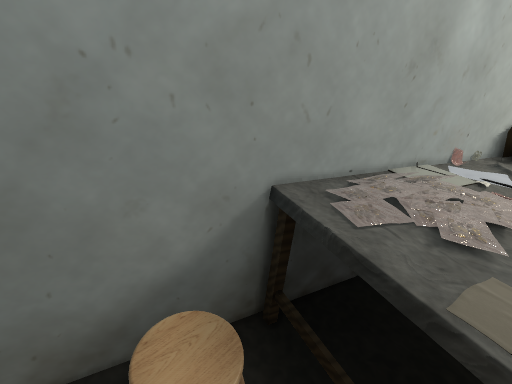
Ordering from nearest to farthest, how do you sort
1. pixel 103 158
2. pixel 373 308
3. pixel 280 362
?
1. pixel 103 158
2. pixel 280 362
3. pixel 373 308

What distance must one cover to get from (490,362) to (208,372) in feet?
1.709

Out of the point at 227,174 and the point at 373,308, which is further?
the point at 373,308

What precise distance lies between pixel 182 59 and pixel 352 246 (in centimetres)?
59.6

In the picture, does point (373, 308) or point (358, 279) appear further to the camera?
point (358, 279)

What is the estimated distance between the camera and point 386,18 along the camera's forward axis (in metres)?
0.868

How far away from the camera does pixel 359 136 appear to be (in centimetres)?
103.7

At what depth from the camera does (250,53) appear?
0.711 metres

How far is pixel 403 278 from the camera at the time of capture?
1.838ft

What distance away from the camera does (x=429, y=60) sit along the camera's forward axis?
1.043 meters

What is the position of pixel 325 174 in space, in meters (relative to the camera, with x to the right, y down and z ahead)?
(0.264, -0.066, 1.036)

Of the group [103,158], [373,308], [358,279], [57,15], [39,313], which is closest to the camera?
[57,15]

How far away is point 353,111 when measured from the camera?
96.8cm

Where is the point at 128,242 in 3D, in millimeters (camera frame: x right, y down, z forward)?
(-360, 143, 772)

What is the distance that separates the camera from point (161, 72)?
2.075 feet

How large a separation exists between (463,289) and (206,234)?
674 mm

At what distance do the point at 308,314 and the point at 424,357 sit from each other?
1.542 ft

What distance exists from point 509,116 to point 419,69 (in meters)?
0.967

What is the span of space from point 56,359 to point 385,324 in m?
1.243

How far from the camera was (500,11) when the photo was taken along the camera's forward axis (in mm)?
1121

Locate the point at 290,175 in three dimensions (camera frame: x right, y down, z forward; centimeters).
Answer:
(12.1, -5.8, 95.5)

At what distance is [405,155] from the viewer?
1231mm

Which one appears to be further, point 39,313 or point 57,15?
point 39,313
